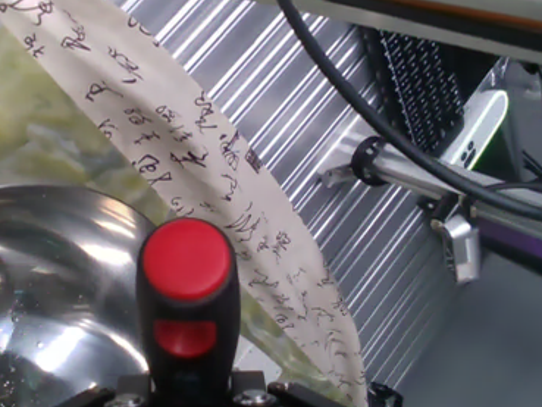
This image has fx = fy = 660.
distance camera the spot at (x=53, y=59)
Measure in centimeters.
I'd estimate 45.7 centimetres.

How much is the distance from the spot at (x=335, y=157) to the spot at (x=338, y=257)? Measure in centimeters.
Estimated: 14.6 centimetres.

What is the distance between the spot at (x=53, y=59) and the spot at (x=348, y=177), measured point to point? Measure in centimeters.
Somewhere around 39.9 centimetres.

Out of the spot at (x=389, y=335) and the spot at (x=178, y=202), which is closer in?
The spot at (x=178, y=202) is nearer the lens.

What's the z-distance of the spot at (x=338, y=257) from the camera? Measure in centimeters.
Maybe 83.7 centimetres.

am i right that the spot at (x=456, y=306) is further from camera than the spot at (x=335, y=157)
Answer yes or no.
Yes.

